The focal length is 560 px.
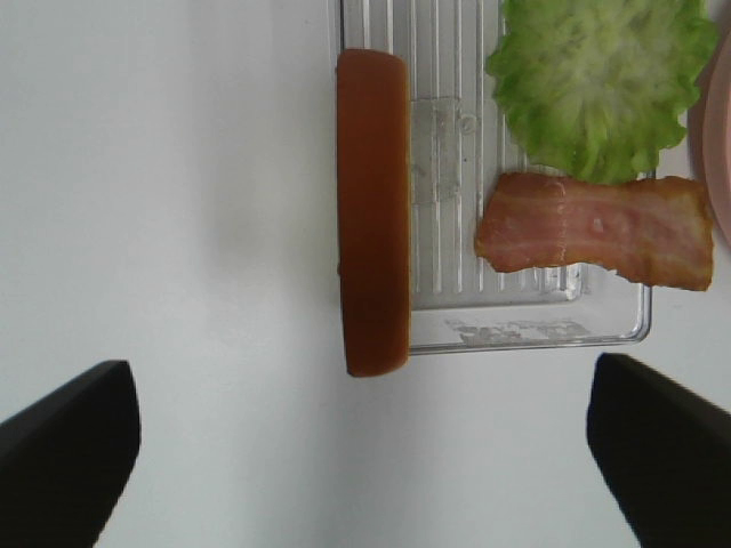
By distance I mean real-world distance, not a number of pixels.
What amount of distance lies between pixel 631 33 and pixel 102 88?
0.233 m

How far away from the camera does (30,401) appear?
0.270m

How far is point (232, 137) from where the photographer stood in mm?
267

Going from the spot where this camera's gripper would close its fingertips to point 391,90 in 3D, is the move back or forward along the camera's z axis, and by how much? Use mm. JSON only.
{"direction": "forward", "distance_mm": 29}

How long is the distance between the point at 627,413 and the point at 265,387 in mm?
205

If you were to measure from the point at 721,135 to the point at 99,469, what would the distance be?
29.1 cm

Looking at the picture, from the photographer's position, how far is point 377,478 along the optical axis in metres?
0.294

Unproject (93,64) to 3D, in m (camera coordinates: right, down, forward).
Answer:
(-0.122, -0.083, 0.256)

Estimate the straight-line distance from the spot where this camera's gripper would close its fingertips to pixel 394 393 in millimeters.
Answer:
175

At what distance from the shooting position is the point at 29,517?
0.083m

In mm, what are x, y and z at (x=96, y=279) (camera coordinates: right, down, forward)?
(-125, 14, 267)

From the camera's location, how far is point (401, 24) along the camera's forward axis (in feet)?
0.886

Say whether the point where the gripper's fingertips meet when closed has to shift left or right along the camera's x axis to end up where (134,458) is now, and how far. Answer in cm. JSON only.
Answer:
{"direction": "left", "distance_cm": 4.7}

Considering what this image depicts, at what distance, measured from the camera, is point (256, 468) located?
0.286 metres

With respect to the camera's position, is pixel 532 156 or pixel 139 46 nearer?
pixel 139 46

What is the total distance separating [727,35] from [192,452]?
341mm

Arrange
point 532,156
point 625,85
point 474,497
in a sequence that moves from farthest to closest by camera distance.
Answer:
point 474,497, point 532,156, point 625,85

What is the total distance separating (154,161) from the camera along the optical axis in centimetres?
26.4

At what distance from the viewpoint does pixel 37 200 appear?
0.260 metres

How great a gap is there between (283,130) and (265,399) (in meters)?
0.133

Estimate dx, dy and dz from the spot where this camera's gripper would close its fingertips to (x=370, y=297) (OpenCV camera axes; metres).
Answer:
(0.002, -0.019, 0.029)

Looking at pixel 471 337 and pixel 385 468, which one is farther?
pixel 385 468

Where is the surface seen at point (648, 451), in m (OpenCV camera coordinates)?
(0.050, 0.036, 0.101)

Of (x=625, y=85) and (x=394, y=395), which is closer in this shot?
(x=625, y=85)

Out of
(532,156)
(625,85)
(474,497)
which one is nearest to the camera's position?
(625,85)

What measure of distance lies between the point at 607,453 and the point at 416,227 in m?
0.176

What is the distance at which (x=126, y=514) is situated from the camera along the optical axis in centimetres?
28.1
